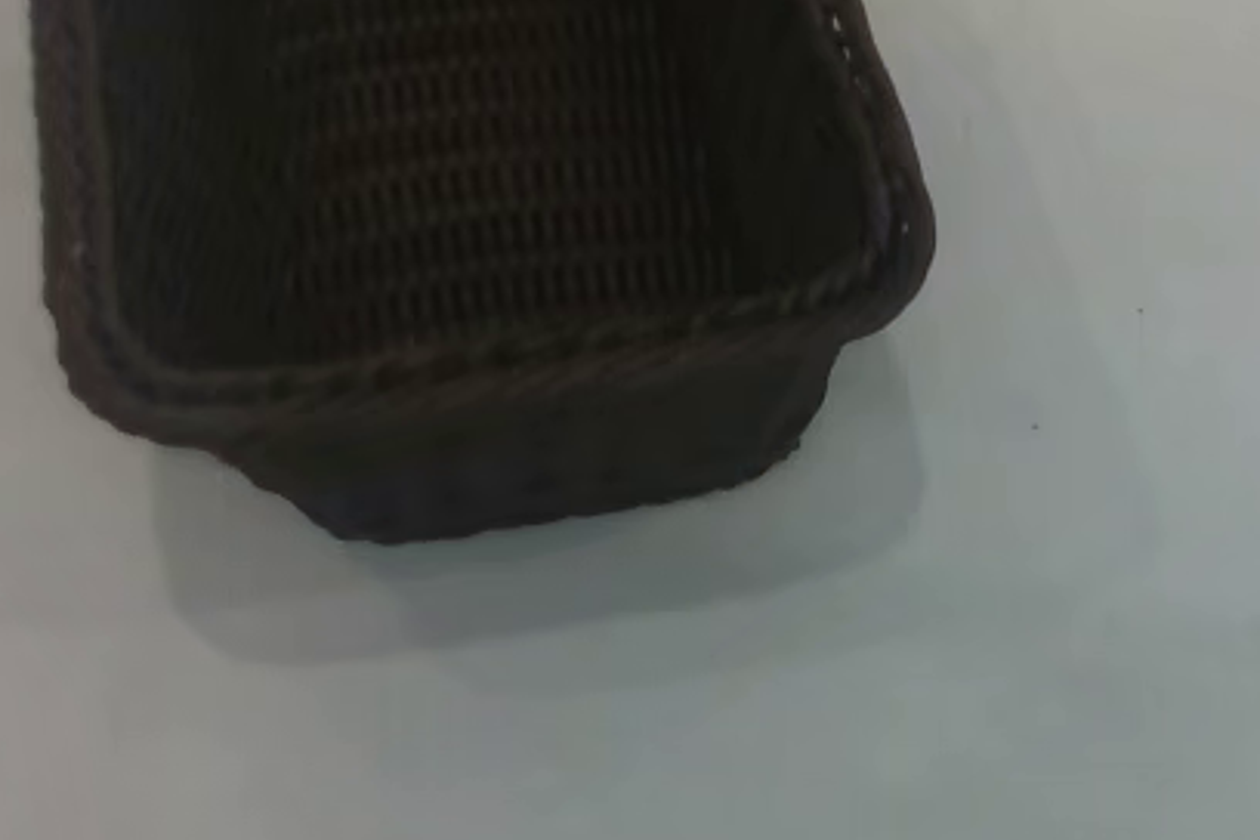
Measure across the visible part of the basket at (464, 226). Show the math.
Real size ≈ 19.7 cm
Opposite edges: (44, 231), (934, 231)
Apparent size = 934 − 44 = 890 px
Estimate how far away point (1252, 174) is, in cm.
61.0
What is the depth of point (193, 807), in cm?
46.6
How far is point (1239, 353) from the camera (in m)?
0.57
